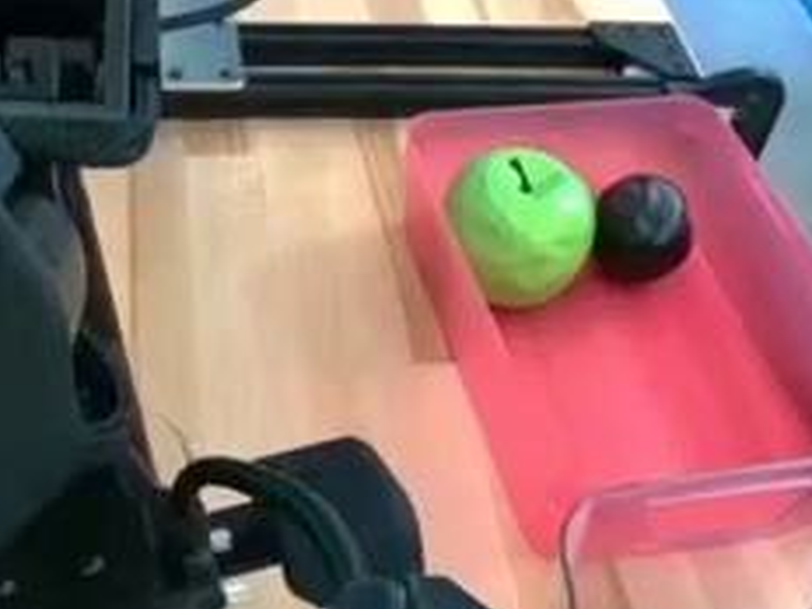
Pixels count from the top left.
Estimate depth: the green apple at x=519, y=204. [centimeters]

56.9 centimeters

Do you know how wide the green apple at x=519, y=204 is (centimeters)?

6.9 centimeters

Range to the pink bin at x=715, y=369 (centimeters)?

60.7 centimeters

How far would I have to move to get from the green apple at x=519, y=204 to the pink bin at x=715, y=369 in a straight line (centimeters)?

14.2 centimeters

